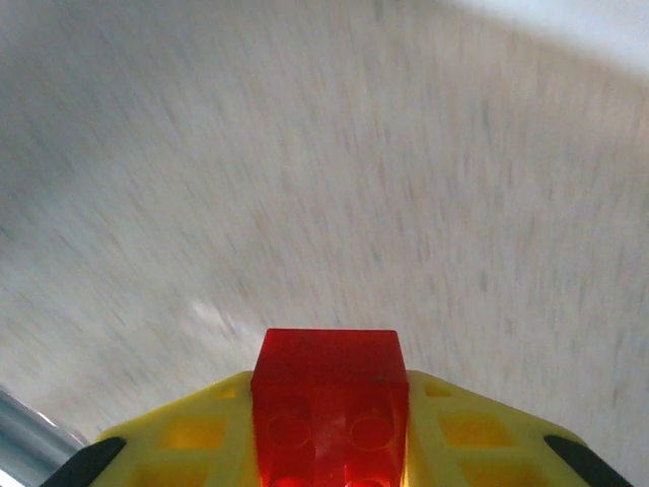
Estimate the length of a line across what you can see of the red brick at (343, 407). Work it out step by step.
Actual span ~ 2.9 cm
Edge pixels: (253, 407), (408, 407)
Span in the image = 408 - 253 = 155 px
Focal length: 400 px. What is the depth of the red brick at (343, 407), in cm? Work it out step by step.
Depth = focal length * actual span / span in the image = 400 * 2.9 / 155 = 7.5 cm
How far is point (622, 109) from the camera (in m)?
0.167
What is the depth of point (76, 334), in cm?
22.3
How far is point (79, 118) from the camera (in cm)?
21.5
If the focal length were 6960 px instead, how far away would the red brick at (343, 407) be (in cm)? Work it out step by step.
Depth = focal length * actual span / span in the image = 6960 * 2.9 / 155 = 130.2 cm
